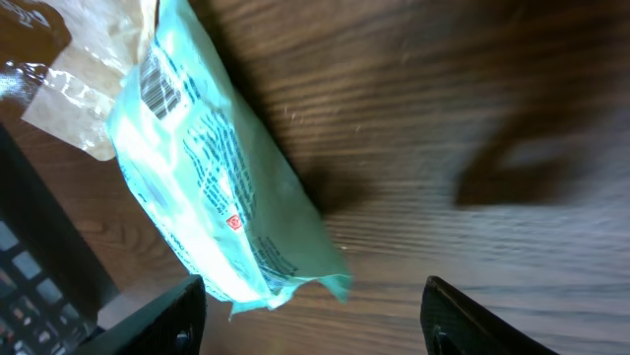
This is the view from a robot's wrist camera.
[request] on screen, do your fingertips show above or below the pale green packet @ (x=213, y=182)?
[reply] below
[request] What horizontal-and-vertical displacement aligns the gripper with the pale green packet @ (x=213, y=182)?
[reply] left: 36 millimetres, up: 20 millimetres
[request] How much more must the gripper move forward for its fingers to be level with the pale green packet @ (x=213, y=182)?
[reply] roughly 33 millimetres
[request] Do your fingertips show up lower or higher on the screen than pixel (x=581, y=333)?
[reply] higher
